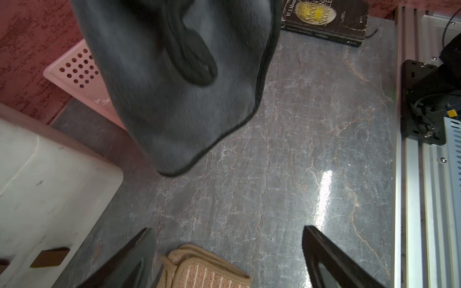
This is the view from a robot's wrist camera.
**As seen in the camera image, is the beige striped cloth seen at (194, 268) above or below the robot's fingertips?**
Below

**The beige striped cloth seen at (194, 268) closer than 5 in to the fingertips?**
Nope

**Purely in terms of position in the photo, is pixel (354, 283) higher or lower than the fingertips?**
Lower

